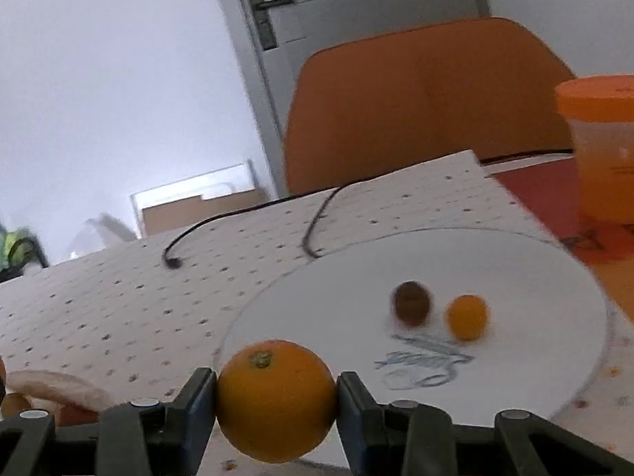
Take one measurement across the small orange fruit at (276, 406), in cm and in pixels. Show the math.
True size ~ 3.1 cm
Edges: (276, 341), (276, 463)
Size in the image = 463 - 341 = 122 px
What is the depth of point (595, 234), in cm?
35.1
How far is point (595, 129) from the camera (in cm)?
32.7
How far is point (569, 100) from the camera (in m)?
0.334
